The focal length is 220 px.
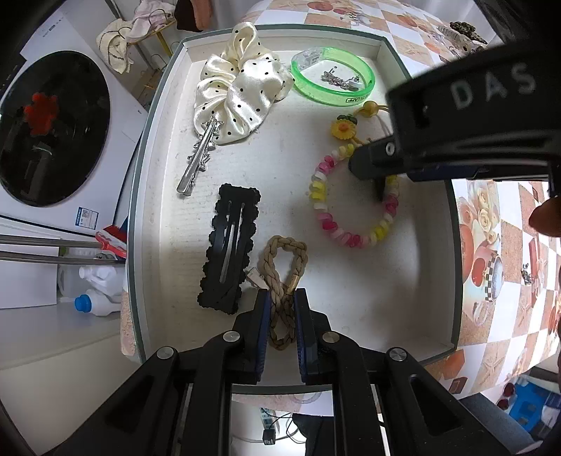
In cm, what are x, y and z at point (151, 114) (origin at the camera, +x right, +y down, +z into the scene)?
(-9.8, -9.3, 11.9)

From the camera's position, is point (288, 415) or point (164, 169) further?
point (288, 415)

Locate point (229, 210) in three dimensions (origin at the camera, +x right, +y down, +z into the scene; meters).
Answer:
(-0.034, -0.019, 0.133)

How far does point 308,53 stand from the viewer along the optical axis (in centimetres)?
14.1

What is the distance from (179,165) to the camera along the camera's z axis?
0.478ft

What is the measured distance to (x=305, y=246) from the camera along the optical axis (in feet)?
0.442

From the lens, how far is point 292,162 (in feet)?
0.468

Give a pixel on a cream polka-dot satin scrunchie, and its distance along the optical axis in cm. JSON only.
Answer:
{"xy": [238, 95], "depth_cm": 12.1}

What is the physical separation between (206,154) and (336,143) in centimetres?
9.5

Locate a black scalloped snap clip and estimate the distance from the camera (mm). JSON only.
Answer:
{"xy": [230, 246], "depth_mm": 134}

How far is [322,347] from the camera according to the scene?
0.239ft

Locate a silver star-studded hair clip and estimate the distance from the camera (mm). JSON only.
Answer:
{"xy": [200, 158], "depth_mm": 137}

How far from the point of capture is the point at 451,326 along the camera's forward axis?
106mm

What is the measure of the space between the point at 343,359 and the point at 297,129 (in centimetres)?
14.7

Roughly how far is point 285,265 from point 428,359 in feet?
0.380

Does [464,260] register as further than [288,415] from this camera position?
No

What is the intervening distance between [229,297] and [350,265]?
0.080 metres

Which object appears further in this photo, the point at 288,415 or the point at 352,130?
the point at 288,415

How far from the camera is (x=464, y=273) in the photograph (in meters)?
0.137

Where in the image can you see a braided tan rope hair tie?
(284, 267)

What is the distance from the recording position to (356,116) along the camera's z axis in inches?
5.83
